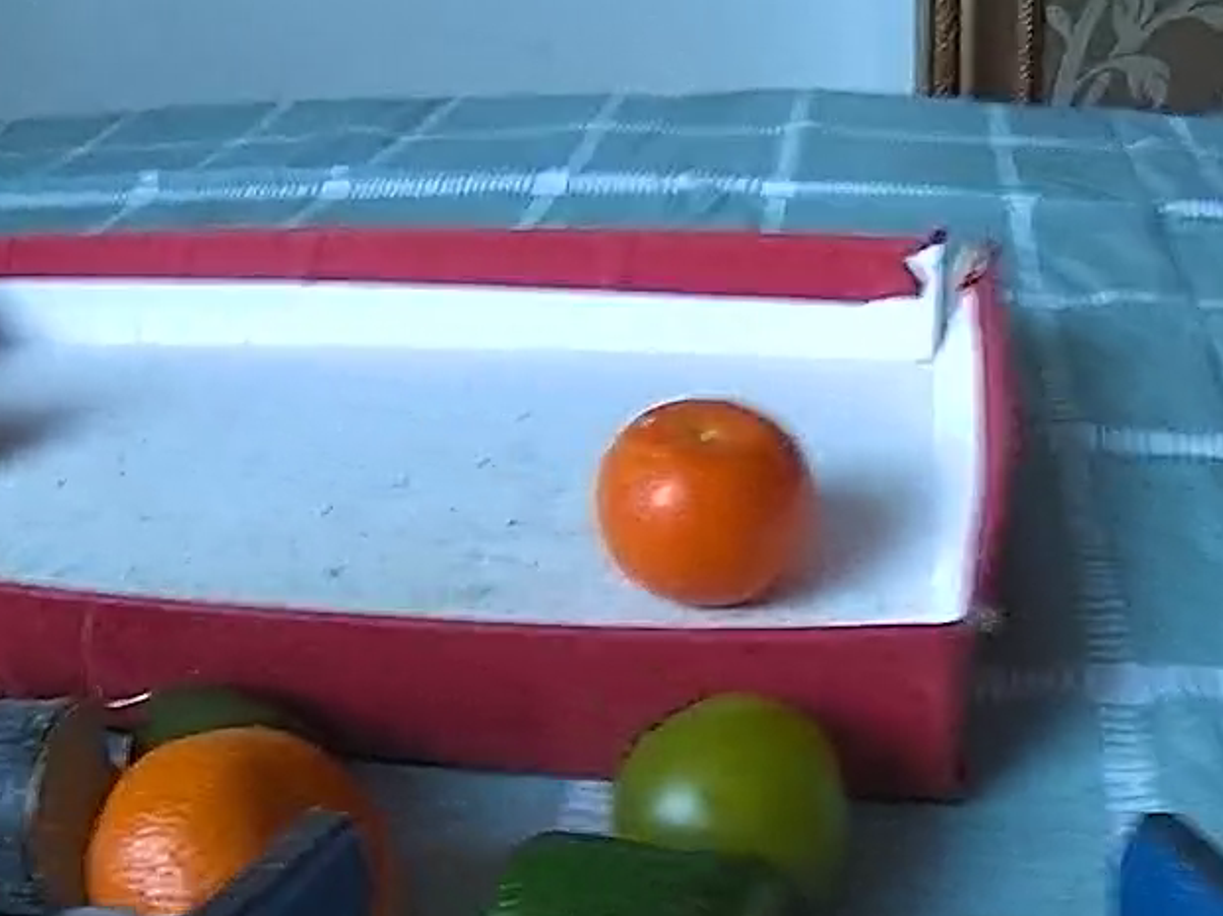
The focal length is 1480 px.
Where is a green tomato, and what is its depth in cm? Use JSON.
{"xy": [731, 777], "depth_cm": 20.7}
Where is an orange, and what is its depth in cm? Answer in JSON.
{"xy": [698, 483], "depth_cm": 28.0}
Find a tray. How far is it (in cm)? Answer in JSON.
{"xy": [304, 465], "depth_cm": 34.9}
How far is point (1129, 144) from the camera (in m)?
0.64
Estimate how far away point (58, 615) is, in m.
0.24
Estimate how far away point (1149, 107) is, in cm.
94.5
